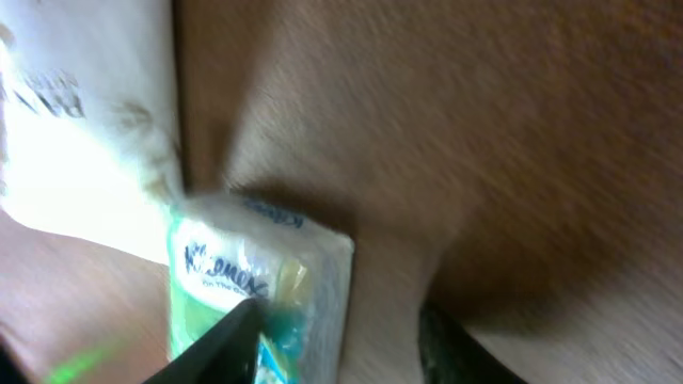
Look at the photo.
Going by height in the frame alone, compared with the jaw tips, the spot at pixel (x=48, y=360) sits lower.
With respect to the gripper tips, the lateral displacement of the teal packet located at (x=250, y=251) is 2.1 cm to the left.
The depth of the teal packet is 8.5 cm.
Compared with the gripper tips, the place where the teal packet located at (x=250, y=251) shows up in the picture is higher.
